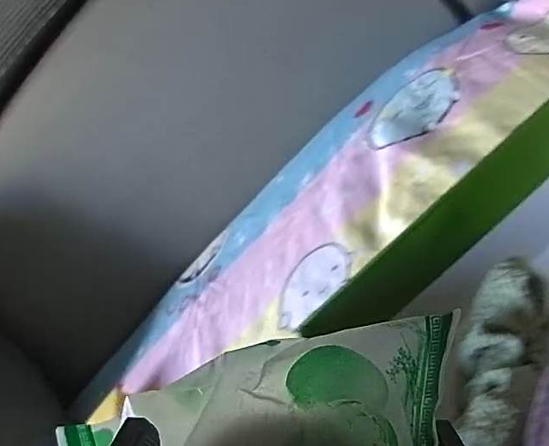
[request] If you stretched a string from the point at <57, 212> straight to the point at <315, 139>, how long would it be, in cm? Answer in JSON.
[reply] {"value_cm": 33.5}
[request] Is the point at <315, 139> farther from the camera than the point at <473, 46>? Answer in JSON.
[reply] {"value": true}
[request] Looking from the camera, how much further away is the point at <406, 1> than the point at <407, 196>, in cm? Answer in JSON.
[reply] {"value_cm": 18.5}
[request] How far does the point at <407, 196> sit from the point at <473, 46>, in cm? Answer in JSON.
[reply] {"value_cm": 18.9}
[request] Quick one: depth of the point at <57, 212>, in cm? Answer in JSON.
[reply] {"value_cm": 64.0}
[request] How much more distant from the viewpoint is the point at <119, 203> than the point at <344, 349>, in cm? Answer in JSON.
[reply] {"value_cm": 52.7}
